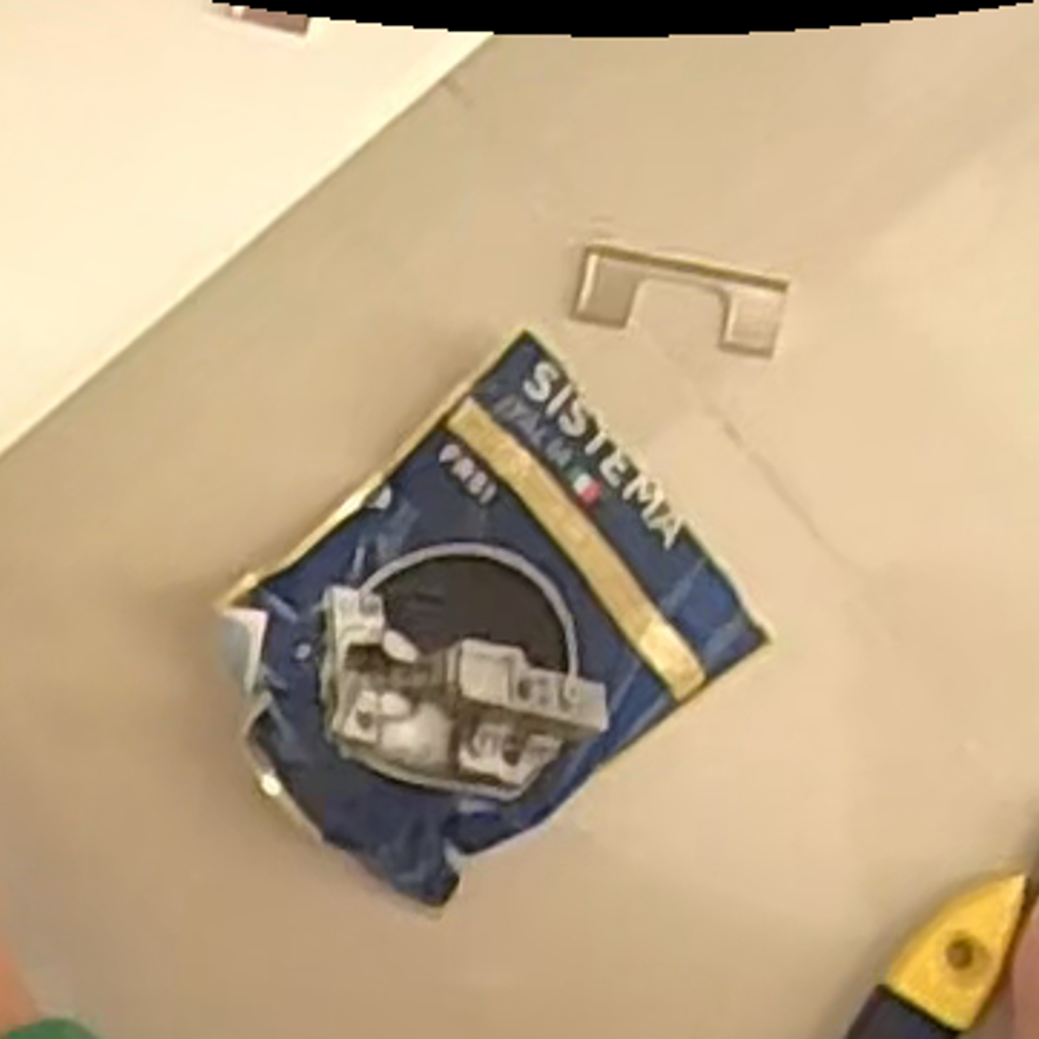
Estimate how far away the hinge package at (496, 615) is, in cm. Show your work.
Edge pixels: (264, 793), (653, 481)
True size ~ 15.2 cm
Apparent size = sqrt((653 - 264)**2 + (793 - 481)**2) = 499 px
Focal length ~ 1960 px
Depth = focal length * true size / apparent size = 1960 * 15.2 / 499 = 59.7 cm
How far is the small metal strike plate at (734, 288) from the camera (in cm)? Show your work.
Edge pixels: (577, 277), (783, 319)
True size ~ 6.5 cm
Apparent size = sqrt((783 - 577)**2 + (319 - 277)**2) = 210 px
Depth = focal length * true size / apparent size = 1960 * 6.5 / 210 = 60.7 cm
